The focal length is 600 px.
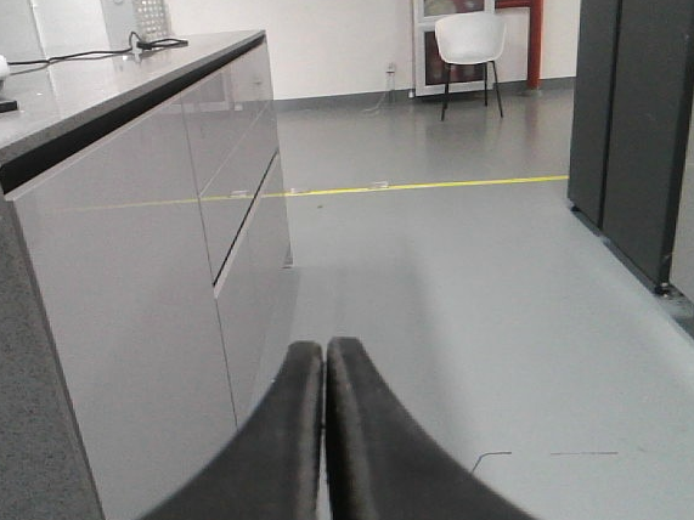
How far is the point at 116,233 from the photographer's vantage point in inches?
28.71

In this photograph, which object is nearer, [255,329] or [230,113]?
[230,113]

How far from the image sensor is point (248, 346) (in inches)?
58.12

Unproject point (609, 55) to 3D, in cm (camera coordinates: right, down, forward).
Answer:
(96.1, -75.3, 224.1)

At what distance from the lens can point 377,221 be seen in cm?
283.0

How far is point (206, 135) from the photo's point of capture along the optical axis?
45.80 inches

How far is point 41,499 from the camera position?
0.634 m

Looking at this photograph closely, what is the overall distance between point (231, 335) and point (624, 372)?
1067mm

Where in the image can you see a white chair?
(469, 41)

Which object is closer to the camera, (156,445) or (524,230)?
(156,445)

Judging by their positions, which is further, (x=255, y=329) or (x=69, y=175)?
(x=255, y=329)

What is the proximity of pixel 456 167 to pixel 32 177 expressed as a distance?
3188 millimetres

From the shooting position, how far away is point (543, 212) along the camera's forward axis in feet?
9.181

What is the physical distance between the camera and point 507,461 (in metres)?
1.386

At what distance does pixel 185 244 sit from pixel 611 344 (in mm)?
1330

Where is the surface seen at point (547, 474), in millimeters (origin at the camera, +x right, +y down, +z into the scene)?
(432, 463, 1345)

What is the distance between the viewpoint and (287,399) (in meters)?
0.093

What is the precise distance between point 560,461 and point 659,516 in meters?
0.212
